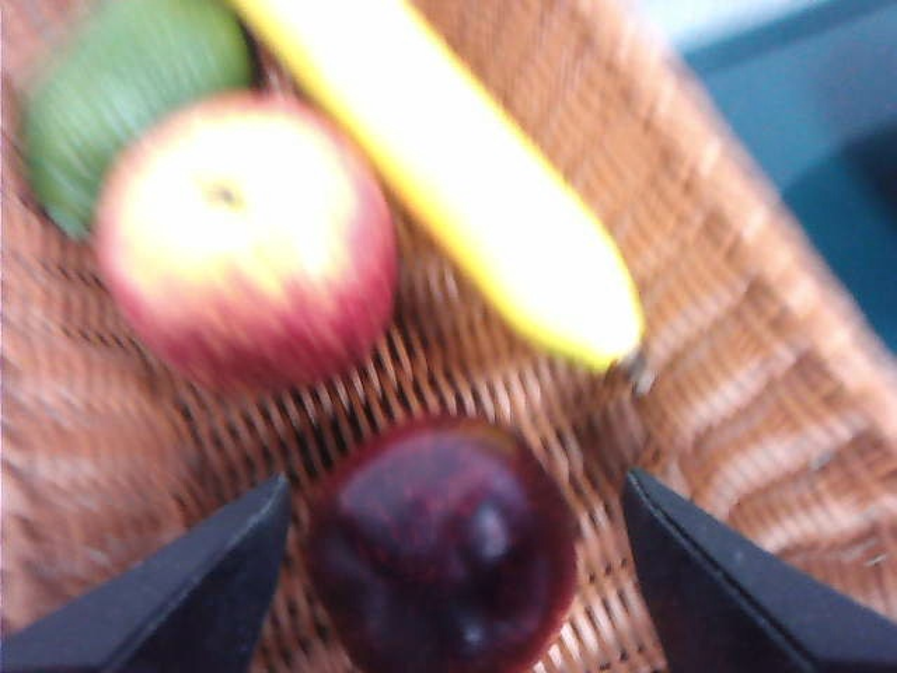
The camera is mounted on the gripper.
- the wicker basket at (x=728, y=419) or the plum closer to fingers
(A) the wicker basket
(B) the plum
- B
